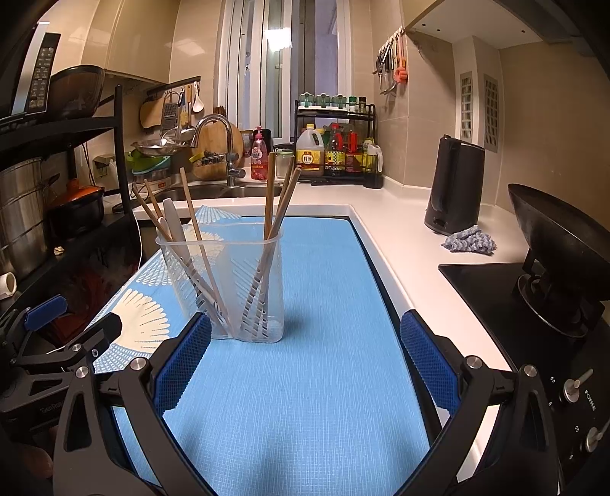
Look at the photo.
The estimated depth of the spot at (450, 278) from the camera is 34.0 cm.
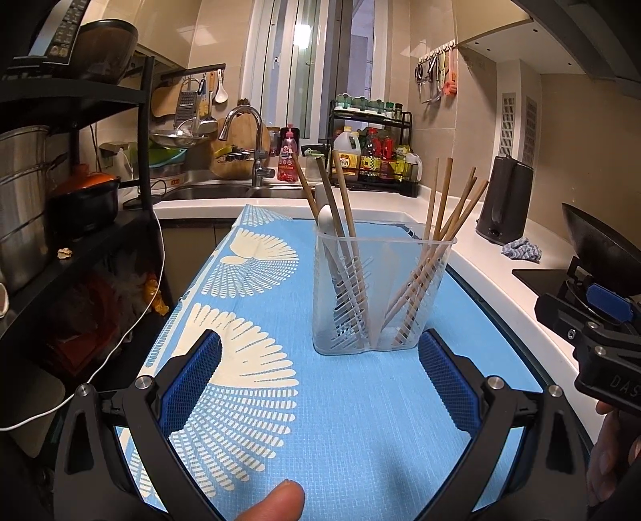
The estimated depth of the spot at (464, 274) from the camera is 44.2 cm.
